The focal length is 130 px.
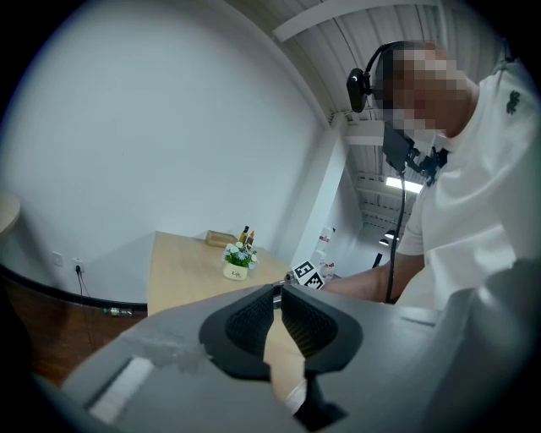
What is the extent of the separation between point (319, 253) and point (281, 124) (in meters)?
2.039

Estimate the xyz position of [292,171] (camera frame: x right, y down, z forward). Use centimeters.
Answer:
(22.5, -53.9, 142.7)

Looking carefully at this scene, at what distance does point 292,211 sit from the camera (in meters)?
1.621

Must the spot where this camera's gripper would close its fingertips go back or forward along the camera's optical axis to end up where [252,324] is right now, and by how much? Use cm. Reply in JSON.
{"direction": "back", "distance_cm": 4.3}

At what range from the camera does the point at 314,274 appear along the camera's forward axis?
33.2 cm

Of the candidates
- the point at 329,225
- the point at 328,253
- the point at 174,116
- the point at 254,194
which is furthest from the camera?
the point at 328,253

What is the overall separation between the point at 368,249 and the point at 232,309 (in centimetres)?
518.6

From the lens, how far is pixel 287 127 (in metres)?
1.186

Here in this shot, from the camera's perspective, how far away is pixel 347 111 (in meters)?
1.436

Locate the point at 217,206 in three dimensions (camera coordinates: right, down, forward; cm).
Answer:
(-44.5, -8.6, 96.8)

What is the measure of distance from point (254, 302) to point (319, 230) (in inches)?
71.22

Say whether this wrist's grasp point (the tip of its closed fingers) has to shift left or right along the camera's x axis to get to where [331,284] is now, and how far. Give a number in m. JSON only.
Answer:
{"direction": "right", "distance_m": 0.180}

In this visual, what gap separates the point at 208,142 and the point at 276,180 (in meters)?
0.746

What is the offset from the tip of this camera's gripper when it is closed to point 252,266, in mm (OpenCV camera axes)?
(-111, 187, 485)

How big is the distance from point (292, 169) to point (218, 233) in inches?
41.68

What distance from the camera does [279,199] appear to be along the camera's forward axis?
1.410m

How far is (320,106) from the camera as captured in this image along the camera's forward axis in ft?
4.131

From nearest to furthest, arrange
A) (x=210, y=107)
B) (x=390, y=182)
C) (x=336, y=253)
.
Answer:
(x=210, y=107) → (x=390, y=182) → (x=336, y=253)

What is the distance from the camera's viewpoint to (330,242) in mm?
2923

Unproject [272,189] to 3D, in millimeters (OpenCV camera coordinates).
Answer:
(-10, -289, 1311)

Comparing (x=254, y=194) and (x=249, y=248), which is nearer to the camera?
(x=249, y=248)

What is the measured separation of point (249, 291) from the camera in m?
0.087

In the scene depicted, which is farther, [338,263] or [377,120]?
[338,263]

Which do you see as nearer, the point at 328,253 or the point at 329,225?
the point at 329,225

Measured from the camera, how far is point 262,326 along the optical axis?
0.251 feet

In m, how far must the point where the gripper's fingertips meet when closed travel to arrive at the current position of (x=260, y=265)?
0.864

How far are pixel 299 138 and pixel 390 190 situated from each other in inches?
110.46
